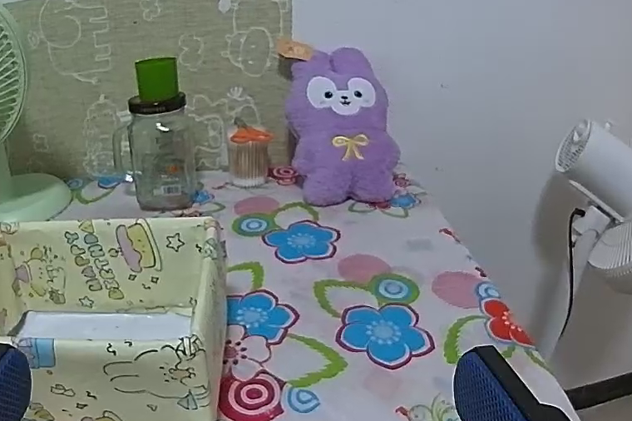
[request] Which way, left or right in the camera view, would the green lid at pixel <155, 74> need to slide to close the horizontal gap with the purple plush rabbit at pixel <349, 153>?
[reply] Right.
[request] If you push the green lid at pixel <155, 74> toward the centre of the photo, on which side of it are you, left or right?
[reply] Left.
